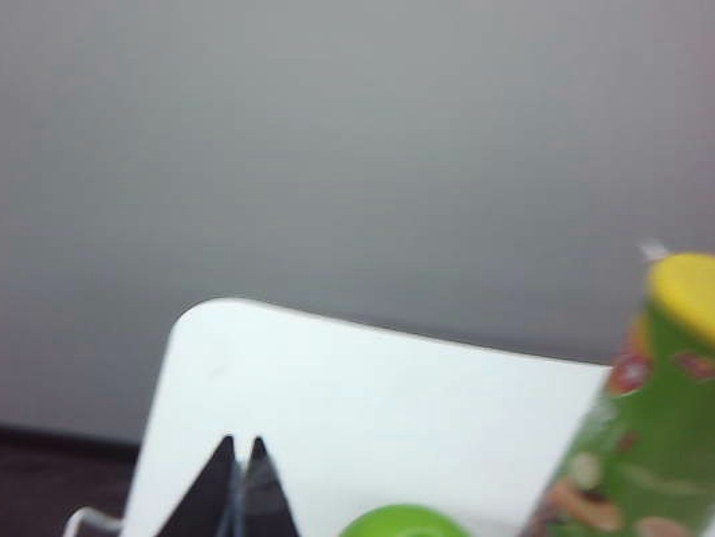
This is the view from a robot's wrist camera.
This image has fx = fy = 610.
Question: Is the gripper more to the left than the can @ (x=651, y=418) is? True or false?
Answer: true

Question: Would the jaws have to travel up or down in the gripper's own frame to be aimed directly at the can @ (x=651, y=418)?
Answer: down

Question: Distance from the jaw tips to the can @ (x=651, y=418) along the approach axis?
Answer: approx. 118 millimetres

